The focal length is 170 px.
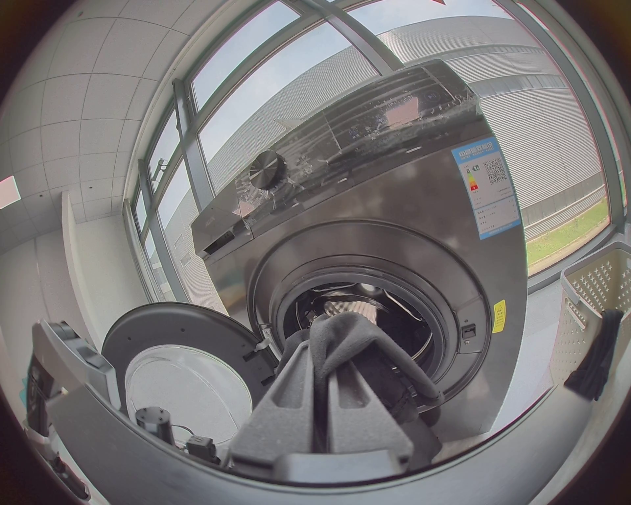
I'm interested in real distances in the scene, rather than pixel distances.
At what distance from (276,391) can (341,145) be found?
0.749 feet

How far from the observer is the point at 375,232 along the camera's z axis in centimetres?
20.8

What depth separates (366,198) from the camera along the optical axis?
0.198m

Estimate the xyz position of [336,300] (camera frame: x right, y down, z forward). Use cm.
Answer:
(7.2, 17.9, 61.0)

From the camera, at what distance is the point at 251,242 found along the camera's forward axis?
29.0cm

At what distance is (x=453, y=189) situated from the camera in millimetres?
154

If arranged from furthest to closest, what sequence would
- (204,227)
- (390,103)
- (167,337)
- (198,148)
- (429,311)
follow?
(198,148) > (204,227) > (167,337) > (429,311) > (390,103)

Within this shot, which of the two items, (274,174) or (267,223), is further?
(267,223)

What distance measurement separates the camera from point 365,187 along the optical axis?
0.194 meters

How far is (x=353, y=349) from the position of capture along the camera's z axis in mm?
66

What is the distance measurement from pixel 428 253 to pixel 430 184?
0.082 metres

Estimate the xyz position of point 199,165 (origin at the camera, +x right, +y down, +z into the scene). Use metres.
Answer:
(-1.003, -0.741, 1.188)

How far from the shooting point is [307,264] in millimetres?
268

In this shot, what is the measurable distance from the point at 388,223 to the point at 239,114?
4.854 ft

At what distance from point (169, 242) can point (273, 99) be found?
2.219m

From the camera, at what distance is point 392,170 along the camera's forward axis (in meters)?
0.176

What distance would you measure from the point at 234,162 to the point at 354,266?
4.355 feet

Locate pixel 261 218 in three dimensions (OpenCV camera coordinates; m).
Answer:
(-0.088, -0.054, 0.263)

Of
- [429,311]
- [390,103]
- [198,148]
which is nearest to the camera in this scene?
[390,103]

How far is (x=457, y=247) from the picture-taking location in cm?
16.8

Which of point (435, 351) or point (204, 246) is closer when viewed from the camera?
point (435, 351)

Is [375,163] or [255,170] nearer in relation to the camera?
[375,163]

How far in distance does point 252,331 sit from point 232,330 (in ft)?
0.222
